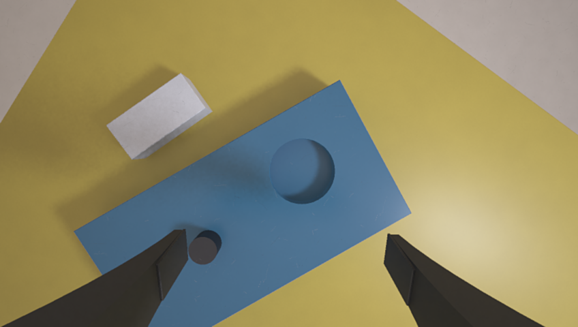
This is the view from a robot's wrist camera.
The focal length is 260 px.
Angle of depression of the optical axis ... 86°
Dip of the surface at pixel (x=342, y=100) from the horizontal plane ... 0°
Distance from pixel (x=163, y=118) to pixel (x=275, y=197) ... 9.3 centimeters
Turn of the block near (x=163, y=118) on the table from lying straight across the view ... 35°
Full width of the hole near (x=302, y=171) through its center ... 4.5 centimeters
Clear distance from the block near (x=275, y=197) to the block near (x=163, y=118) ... 2.3 centimeters
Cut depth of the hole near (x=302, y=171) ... 1.0 centimeters
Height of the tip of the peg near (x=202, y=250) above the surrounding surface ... 1.4 centimeters
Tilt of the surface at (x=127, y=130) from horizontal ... 0°
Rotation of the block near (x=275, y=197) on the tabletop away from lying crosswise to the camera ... 30°
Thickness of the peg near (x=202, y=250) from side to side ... 1.8 centimeters
